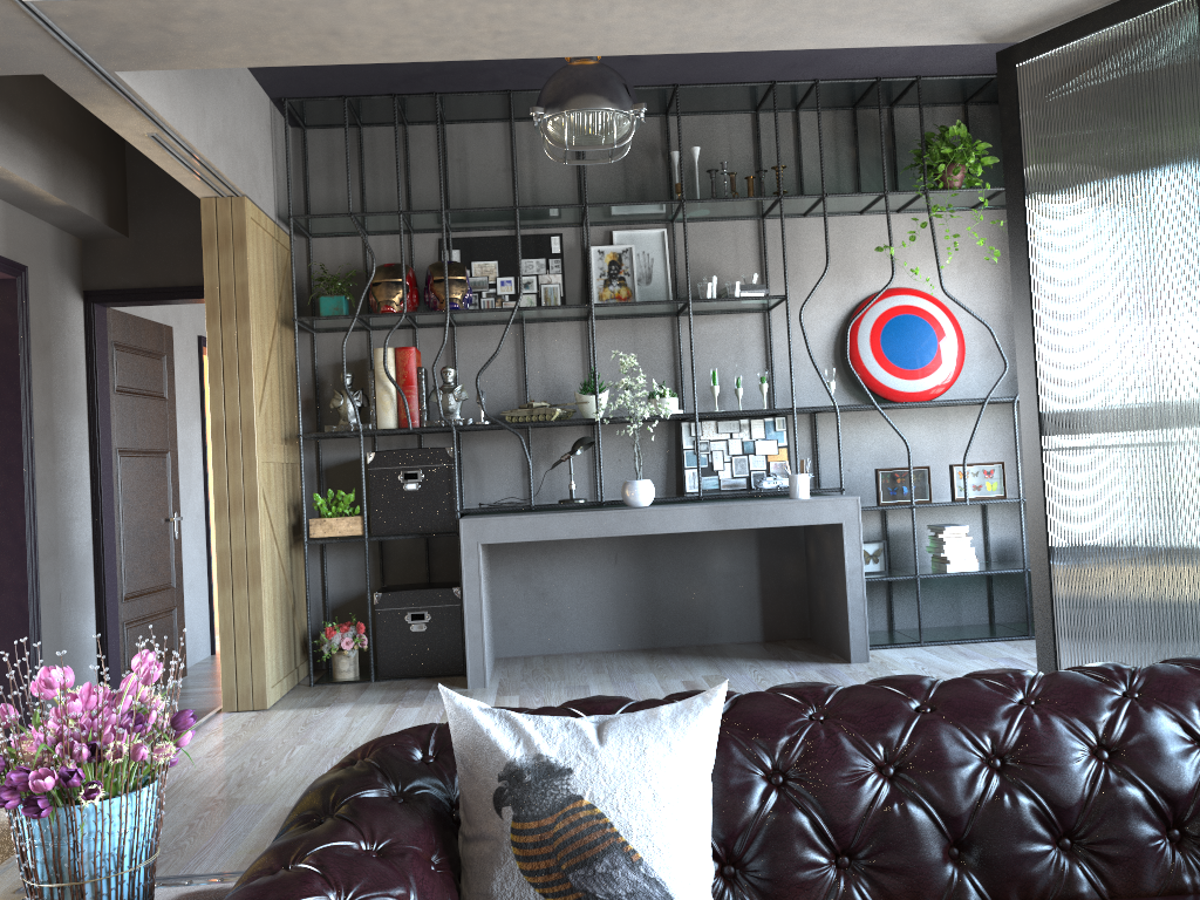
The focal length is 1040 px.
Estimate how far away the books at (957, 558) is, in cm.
609.8
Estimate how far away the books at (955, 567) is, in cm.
609.4
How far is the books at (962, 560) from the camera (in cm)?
609.7
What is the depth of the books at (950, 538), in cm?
610.9
